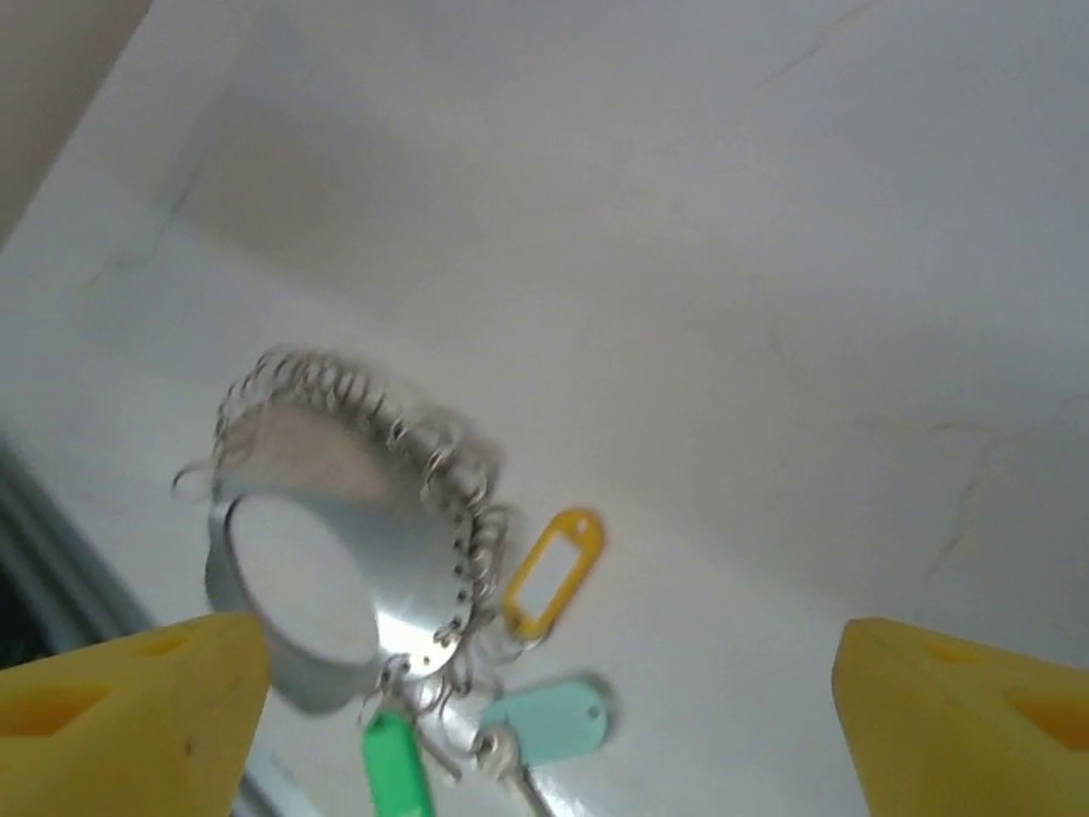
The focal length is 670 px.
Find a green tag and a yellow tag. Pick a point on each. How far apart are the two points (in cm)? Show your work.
Green tag: at (399, 792), depth ≈ 23.3 cm
Yellow tag: at (565, 552), depth ≈ 23.6 cm
Difference across the image ≈ 10.2 cm
Depth difference = 23.6 - 23.3 = 0.3 cm
Total distance = sqrt(difference across the image^2 + depth difference^2) = sqrt(10.2^2 + 0.3^2) = 10.2 cm
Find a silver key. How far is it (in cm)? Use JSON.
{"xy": [497, 741], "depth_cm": 22.6}
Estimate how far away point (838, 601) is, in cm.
19.4
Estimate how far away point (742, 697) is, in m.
0.20
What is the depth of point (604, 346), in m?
0.26
